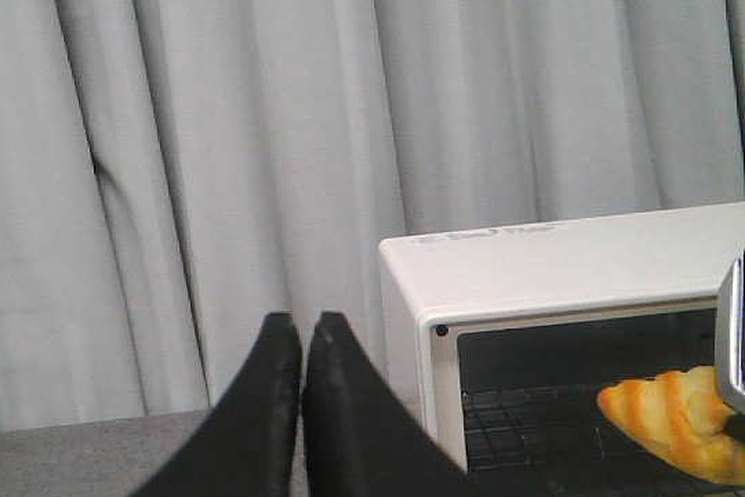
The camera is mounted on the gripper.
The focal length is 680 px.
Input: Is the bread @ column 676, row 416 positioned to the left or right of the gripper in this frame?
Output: Right
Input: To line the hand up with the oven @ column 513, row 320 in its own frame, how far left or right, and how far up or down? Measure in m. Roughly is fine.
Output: 0.14 metres right and 0.18 metres down
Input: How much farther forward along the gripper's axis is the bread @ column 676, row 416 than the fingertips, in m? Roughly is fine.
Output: 0.24 metres
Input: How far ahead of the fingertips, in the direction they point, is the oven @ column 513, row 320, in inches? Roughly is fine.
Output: 11 inches
